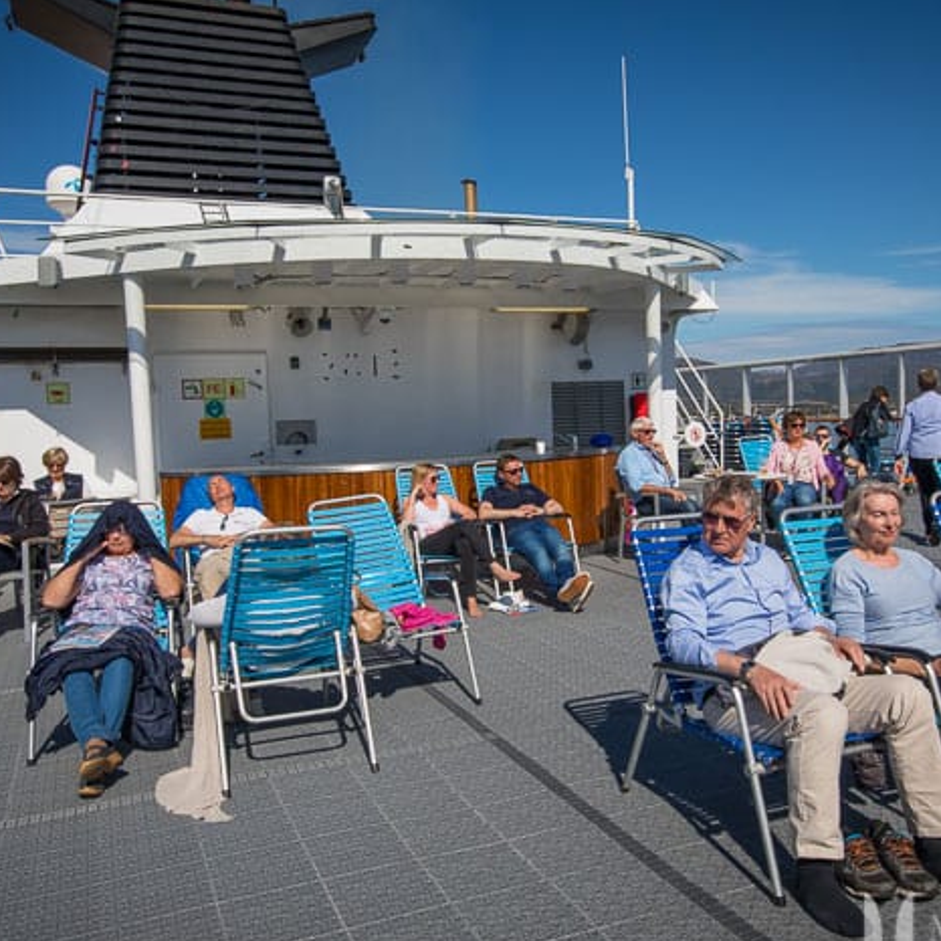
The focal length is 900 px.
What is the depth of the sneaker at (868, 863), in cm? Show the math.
Edge pixels: (847, 835), (884, 901)
Actual size across the view ~ 21.6 cm
Size in the image = sqrt((884 - 847)**2 + (901 - 835)**2) = 76 px
Distance = focal length * actual size / size in the image = 900 * 21.6 / 76 = 255.8 cm
